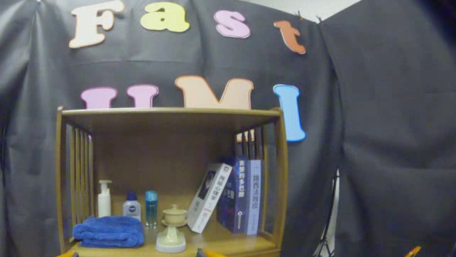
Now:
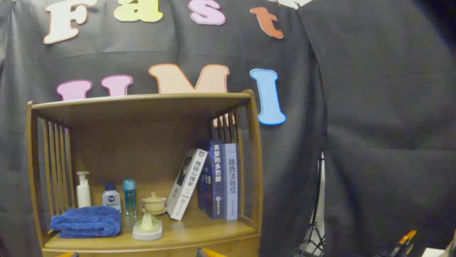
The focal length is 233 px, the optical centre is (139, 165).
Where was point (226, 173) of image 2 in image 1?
[249, 189]
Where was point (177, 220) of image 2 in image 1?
[198, 233]
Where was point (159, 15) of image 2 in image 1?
[185, 25]
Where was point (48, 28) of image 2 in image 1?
[74, 31]
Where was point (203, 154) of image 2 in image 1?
[227, 169]
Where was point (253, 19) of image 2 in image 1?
[276, 33]
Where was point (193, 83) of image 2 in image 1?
[218, 97]
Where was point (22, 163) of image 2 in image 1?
[42, 168]
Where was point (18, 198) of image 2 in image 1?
[36, 203]
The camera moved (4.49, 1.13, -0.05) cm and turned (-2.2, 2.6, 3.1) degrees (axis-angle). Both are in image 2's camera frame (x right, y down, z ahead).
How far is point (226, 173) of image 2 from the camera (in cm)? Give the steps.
In image 1: (249, 189)
Lens distortion: too large to triangulate
Depth ≈ 64.9 cm
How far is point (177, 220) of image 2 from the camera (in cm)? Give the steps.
In image 1: (198, 233)
Lens distortion: too large to triangulate
Depth ≈ 70.7 cm
